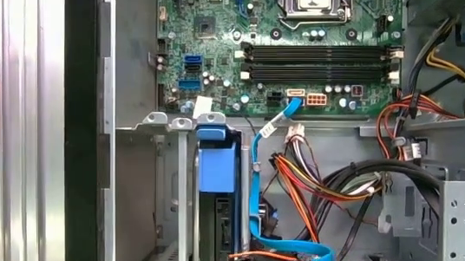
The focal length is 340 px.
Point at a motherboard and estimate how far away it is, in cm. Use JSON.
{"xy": [271, 19], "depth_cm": 34.5}
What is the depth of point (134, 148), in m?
0.298
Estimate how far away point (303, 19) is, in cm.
34.2
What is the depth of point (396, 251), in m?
0.355
